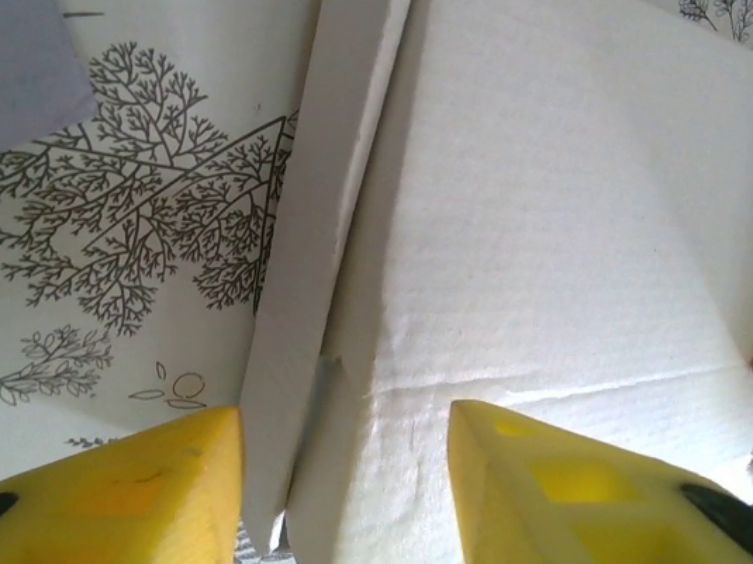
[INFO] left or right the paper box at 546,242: right
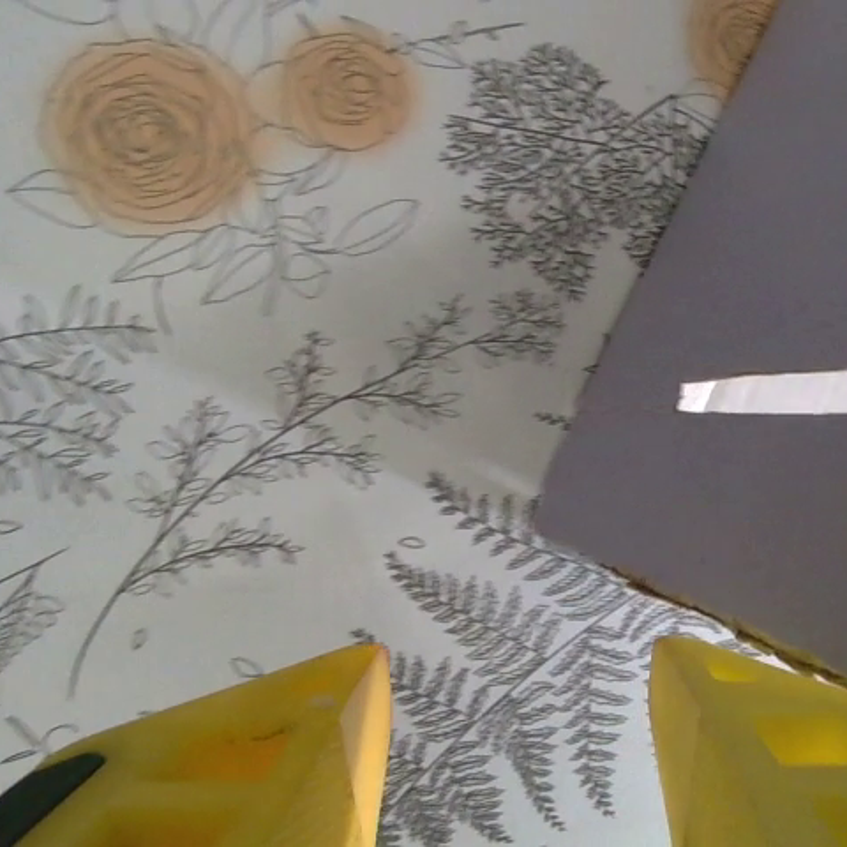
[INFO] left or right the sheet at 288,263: left
